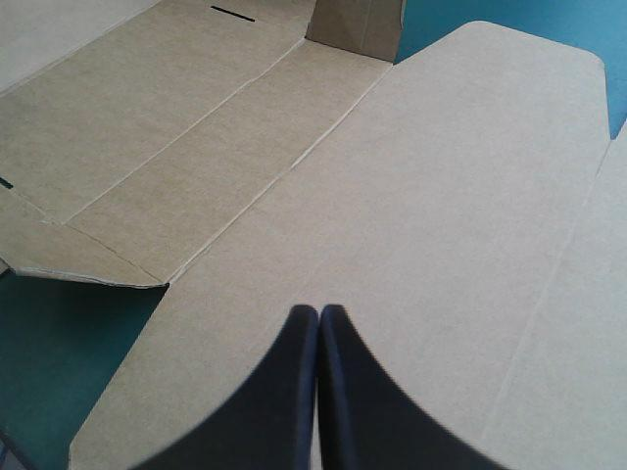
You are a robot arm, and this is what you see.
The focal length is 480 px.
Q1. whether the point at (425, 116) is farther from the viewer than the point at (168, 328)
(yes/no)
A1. Yes

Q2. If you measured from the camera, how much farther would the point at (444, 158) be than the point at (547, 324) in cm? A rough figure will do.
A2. 9 cm

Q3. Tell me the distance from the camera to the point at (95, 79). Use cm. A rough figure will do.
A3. 42 cm

